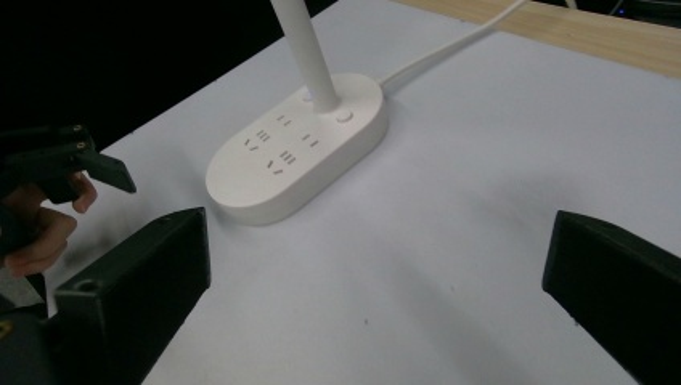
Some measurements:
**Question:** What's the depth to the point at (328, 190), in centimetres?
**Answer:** Approximately 30 cm.

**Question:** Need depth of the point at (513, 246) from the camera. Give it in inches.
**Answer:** It's 9 in away.

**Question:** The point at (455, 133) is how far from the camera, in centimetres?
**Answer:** Somewhere near 30 cm.

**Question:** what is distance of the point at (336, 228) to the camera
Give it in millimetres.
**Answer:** Depth: 273 mm.

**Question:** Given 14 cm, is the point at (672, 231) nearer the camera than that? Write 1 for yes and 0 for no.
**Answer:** 0

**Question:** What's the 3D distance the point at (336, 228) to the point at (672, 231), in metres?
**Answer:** I get 0.21 m.

